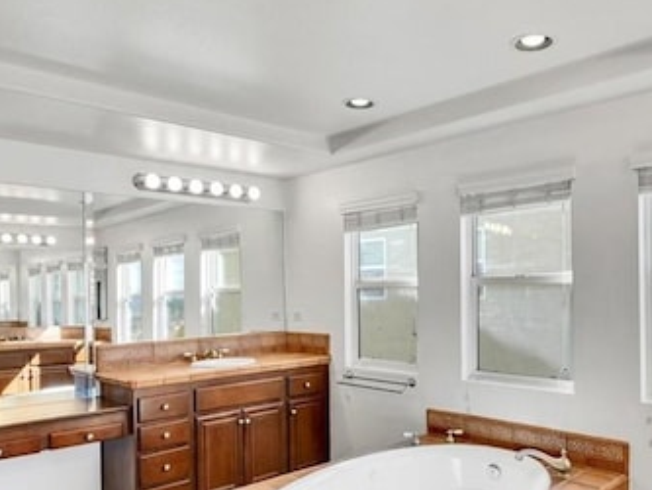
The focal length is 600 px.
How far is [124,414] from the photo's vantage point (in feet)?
11.9

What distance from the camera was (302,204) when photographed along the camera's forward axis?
4850mm

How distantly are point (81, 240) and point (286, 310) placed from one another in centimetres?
162

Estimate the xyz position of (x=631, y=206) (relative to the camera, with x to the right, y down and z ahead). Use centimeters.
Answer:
(149, -19, 276)

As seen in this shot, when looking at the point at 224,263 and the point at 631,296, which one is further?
the point at 224,263

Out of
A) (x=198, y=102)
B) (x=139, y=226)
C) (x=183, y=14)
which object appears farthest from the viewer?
(x=139, y=226)

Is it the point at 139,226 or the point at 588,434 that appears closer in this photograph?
the point at 588,434

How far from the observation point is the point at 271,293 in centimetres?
490

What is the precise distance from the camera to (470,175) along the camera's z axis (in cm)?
353

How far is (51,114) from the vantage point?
327 cm

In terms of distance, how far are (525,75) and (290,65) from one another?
1125 millimetres

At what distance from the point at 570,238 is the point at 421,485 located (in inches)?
60.4

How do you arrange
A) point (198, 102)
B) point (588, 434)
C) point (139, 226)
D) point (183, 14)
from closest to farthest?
point (183, 14)
point (588, 434)
point (198, 102)
point (139, 226)

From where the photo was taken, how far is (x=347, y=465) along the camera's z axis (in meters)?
2.99

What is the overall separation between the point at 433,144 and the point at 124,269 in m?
2.22

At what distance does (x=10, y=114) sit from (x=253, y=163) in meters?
1.56

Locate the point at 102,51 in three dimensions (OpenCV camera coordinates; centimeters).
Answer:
(-92, -81, 274)

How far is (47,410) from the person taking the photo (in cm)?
361

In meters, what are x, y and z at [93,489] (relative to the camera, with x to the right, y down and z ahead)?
(-1.44, 1.55, 3.92)

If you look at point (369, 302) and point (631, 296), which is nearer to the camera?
point (631, 296)

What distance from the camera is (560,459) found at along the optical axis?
2817 mm

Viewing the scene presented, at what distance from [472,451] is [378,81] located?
1986 millimetres

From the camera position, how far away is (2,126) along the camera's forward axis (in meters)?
3.52
